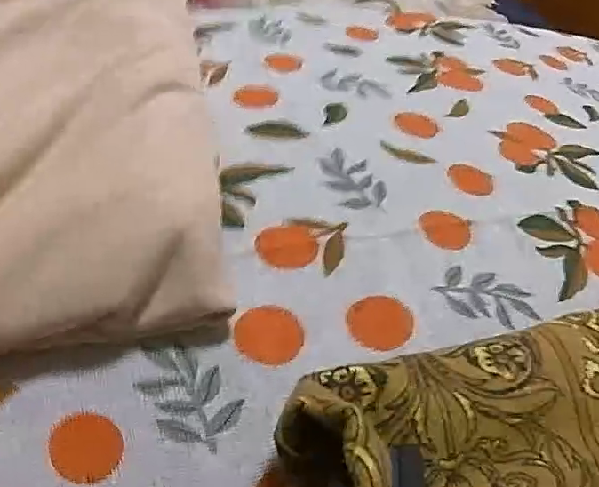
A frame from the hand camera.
Q: Which of the two, point (47, 78) or point (363, 291), is further from the camera?
A: Point (47, 78)
Q: Tell me if point (571, 400) is nearer to the camera than 30 cm. Answer yes or no.
A: Yes
Q: Could you estimate how far point (531, 483) is from the camera?
A: About 11.3 cm
Q: Less than 31 cm from the camera: is that where point (5, 356) is? Answer yes or no.
A: Yes
Q: Point (47, 78) is how far from point (251, 431)?
A: About 14.8 cm
Q: Is point (251, 431) more distant from the camera than 6 cm? Answer yes or no.
A: Yes
Q: Estimate the camera's range to point (48, 403).
A: About 12.7 cm
